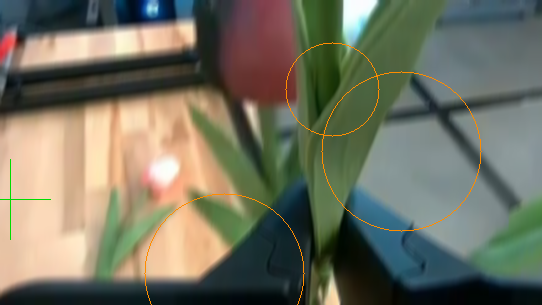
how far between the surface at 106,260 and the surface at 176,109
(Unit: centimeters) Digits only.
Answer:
22.7
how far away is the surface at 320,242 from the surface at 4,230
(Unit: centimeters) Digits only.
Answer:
44.2
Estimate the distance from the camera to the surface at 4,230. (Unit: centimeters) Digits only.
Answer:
42.3
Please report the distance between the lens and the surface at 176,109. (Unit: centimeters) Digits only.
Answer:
55.7
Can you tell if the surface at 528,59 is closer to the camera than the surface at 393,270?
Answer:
Nope
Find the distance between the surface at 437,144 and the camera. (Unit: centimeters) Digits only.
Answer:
171.3
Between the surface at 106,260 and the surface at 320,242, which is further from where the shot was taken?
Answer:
surface at 106,260
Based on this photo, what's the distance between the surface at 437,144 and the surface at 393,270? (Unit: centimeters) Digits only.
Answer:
179.8
